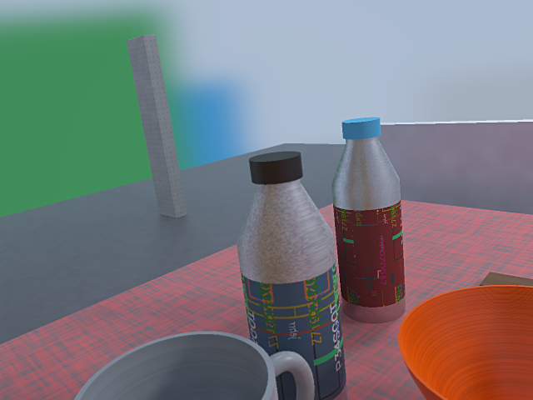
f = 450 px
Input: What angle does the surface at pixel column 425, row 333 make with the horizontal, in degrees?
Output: 65 deg
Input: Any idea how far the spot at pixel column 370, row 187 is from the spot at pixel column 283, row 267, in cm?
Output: 13.2 cm
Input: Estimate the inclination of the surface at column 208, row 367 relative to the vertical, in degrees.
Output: 1 deg
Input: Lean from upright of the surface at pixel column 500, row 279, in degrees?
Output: 90 deg
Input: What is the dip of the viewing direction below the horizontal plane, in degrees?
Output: 15 deg
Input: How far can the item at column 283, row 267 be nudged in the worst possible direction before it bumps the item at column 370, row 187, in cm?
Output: 7.3 cm
